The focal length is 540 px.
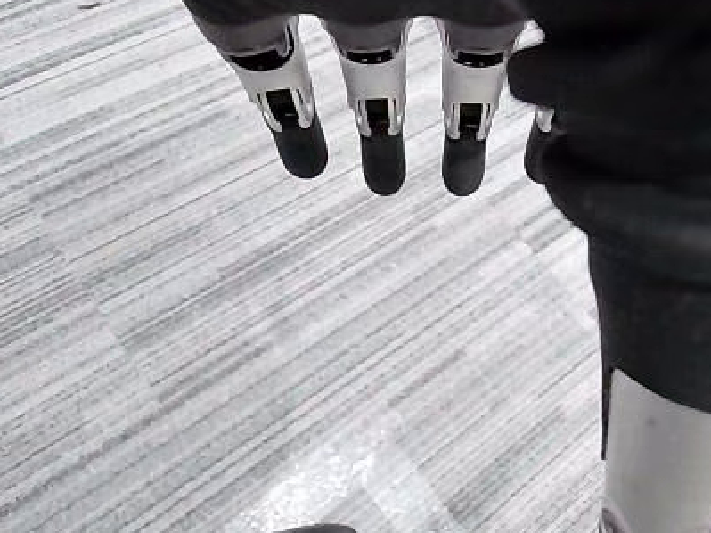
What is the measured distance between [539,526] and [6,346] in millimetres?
558

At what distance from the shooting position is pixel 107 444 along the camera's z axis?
0.541 metres

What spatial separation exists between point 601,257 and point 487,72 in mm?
91

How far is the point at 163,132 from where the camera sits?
26.71 inches

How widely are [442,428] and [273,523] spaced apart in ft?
0.622

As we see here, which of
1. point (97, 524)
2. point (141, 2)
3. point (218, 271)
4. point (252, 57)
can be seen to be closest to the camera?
point (252, 57)

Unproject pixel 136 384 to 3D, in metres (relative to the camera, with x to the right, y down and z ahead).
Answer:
(-0.213, 0.119, 0.565)

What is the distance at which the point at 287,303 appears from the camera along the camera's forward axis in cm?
60.3

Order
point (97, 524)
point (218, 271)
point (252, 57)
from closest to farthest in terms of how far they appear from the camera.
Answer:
point (252, 57) → point (97, 524) → point (218, 271)

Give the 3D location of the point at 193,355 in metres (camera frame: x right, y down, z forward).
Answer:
(-0.163, 0.093, 0.578)

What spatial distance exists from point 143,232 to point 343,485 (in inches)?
13.54

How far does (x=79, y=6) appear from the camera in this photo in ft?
2.440

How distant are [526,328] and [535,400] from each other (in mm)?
84

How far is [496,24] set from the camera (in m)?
0.100

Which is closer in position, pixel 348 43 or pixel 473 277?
pixel 348 43

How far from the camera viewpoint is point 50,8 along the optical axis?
0.741 metres

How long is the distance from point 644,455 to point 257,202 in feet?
1.976

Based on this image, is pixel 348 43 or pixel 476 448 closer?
pixel 348 43

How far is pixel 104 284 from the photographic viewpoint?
23.81 inches

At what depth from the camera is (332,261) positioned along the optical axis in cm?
62.6

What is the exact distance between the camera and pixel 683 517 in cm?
7.6

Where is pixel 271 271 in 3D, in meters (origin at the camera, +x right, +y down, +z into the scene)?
(-0.090, 0.008, 0.617)

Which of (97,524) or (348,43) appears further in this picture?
(97,524)
